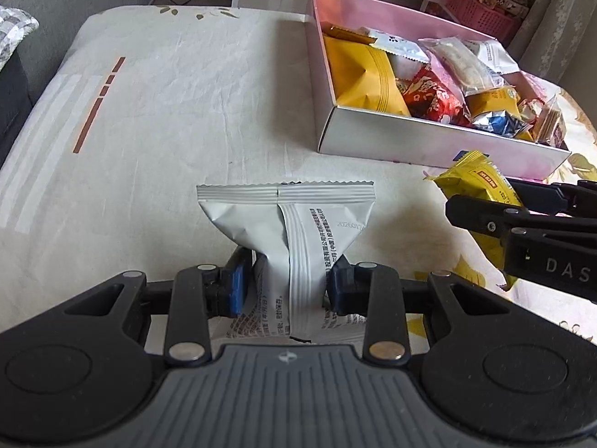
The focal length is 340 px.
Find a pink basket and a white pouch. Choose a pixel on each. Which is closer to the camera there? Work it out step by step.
Pink basket: at (462, 3), depth ≈ 86.9 cm
White pouch: at (297, 228), depth ≈ 12.8 cm
Depths: 12.8 < 86.9
Answer: white pouch
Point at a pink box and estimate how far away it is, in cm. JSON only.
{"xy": [346, 131], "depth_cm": 22.5}
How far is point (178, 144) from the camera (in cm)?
22.6
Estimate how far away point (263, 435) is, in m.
0.040
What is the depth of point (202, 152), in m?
0.225
